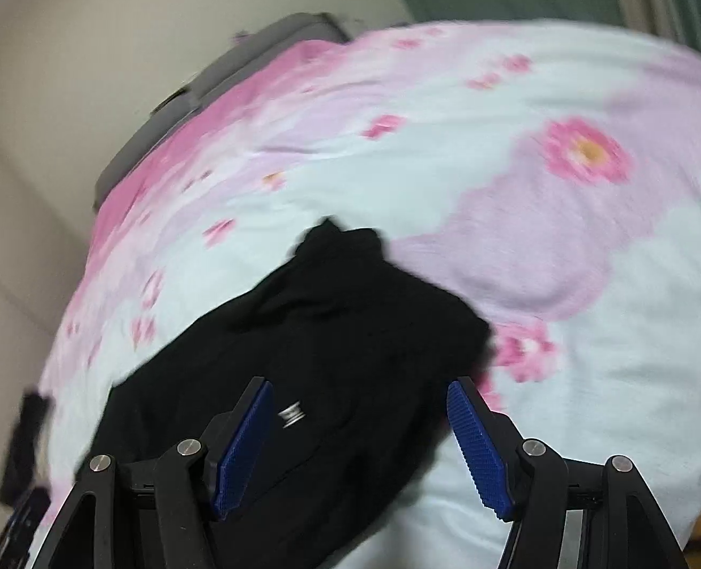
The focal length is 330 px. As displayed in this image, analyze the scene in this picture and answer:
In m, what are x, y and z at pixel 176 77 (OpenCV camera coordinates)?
(-1.158, -1.377, 1.640)

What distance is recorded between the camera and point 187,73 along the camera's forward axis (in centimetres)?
164.8

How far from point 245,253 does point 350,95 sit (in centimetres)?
33.8

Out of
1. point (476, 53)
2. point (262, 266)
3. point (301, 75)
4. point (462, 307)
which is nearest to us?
point (462, 307)

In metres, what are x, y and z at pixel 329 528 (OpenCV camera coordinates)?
(-0.012, 0.130, 0.141)

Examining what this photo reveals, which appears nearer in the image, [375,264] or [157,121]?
[375,264]

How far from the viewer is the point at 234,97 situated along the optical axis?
1273 mm

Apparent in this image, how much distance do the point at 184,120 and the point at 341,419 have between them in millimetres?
1994

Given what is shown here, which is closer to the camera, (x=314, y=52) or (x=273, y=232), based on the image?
(x=273, y=232)

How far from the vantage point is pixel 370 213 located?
297 mm

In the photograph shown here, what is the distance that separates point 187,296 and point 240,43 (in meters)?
2.015

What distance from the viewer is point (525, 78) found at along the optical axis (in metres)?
0.288

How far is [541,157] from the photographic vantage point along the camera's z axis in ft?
0.741

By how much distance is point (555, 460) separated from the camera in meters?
0.062

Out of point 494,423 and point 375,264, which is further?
point 375,264

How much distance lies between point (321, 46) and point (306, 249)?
1384 millimetres

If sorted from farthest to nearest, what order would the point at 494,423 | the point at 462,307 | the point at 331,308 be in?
the point at 331,308
the point at 462,307
the point at 494,423

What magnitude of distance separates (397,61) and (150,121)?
182.1 centimetres

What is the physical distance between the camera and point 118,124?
1648 millimetres

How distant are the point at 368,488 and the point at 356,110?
1.570 feet

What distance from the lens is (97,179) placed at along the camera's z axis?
5.437 ft

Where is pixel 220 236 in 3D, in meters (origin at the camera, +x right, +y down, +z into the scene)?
(-0.163, -0.061, 0.388)

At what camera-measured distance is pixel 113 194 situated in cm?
137.1
